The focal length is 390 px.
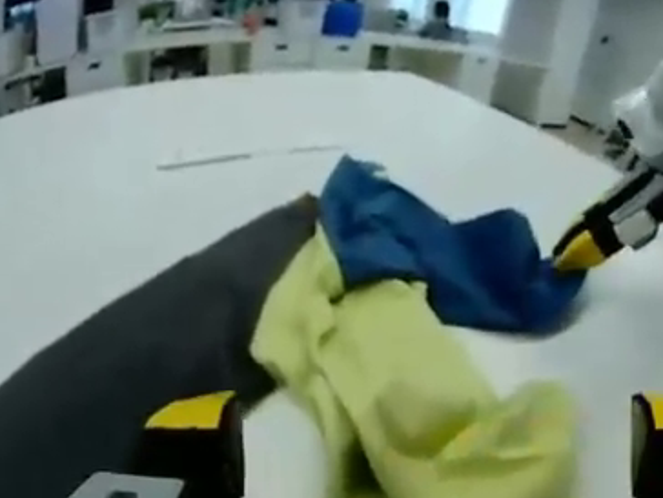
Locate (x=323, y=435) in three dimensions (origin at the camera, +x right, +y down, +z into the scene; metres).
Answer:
(-0.009, 0.095, 0.184)

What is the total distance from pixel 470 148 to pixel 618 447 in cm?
49.8

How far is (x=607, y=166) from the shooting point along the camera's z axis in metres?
0.569

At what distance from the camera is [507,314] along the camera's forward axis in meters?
0.249

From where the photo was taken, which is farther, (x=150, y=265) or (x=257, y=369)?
(x=150, y=265)

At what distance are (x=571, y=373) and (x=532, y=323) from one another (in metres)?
0.048

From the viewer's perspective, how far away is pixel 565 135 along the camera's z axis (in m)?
3.390

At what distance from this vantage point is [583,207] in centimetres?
41.8

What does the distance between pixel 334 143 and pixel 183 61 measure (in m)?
4.622

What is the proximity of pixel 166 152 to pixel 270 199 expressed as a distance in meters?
0.210

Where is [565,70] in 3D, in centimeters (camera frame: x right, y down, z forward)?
(249.0, -202.7, 338.6)

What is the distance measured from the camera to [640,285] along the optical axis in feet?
0.927

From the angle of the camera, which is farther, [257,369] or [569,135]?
[569,135]

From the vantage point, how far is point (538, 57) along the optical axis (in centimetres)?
340.1

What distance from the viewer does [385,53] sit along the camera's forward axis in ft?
11.538

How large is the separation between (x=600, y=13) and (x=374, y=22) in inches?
120.34

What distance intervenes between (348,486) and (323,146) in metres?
0.437

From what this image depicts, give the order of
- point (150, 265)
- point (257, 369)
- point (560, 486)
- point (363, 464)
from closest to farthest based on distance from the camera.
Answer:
1. point (560, 486)
2. point (363, 464)
3. point (257, 369)
4. point (150, 265)

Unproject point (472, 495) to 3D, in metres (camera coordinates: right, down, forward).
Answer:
(0.050, 0.100, 0.126)

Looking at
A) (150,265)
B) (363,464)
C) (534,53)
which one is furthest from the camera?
(534,53)

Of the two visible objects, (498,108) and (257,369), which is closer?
(257,369)

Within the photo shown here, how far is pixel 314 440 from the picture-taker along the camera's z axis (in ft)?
0.600

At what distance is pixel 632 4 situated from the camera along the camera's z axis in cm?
291.2
